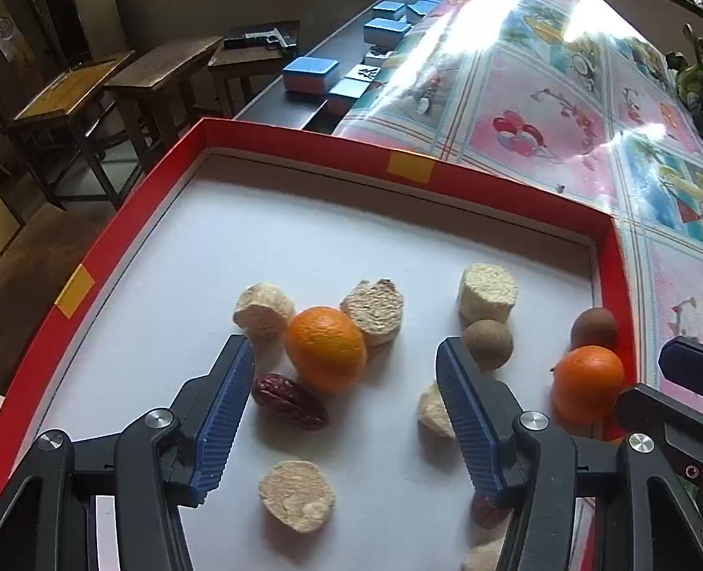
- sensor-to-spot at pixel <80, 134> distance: 35.9 in
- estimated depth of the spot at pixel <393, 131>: 9.6 in
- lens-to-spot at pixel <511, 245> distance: 8.0 in
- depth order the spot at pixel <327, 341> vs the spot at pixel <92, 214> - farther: The spot at pixel <92, 214>
